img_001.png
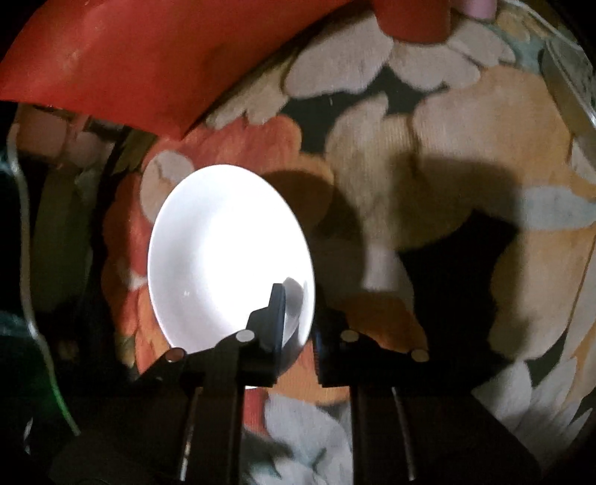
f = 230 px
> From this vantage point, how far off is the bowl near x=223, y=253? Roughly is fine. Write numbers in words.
fourteen centimetres
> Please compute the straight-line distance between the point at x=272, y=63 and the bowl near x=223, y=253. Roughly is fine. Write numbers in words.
seventeen centimetres
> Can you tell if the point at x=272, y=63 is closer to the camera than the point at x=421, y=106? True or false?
false
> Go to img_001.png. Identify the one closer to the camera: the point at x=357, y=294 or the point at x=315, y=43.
the point at x=357, y=294
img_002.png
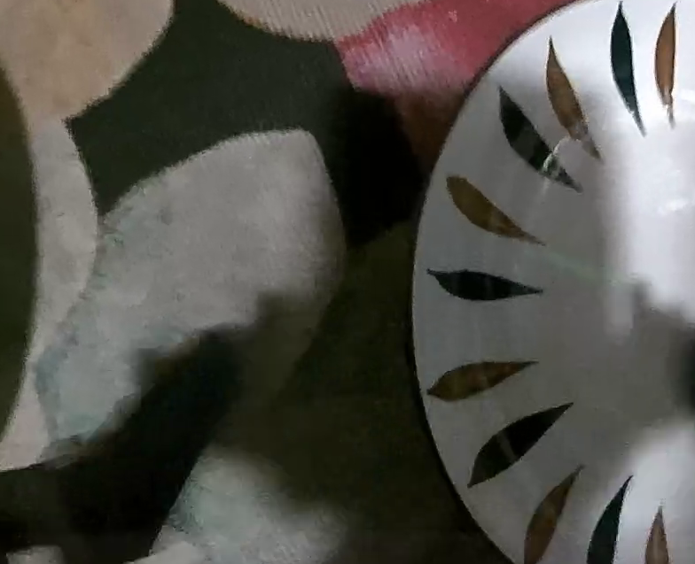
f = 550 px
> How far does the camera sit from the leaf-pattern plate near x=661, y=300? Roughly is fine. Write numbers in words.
fifteen centimetres
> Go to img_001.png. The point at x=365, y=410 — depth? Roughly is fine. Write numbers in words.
five centimetres
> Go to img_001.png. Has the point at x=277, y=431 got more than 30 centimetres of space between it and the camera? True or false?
false
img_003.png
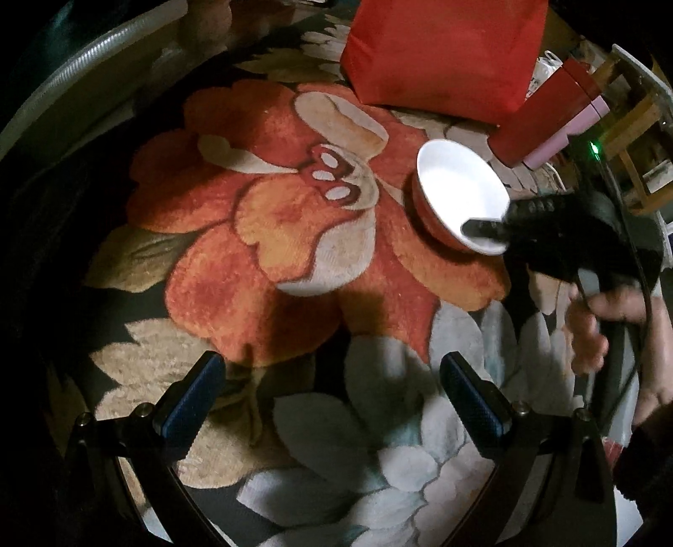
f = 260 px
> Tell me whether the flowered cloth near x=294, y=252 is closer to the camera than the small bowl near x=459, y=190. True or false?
true
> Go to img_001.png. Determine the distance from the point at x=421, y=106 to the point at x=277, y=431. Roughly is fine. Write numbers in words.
twenty-six centimetres
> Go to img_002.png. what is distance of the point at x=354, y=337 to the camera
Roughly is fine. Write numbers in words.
fifteen centimetres
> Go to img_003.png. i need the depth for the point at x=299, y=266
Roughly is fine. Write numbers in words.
eighteen centimetres
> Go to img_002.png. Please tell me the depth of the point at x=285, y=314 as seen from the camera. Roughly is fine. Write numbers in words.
fifteen centimetres
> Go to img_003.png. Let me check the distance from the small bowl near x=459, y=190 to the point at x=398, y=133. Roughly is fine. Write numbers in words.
ten centimetres
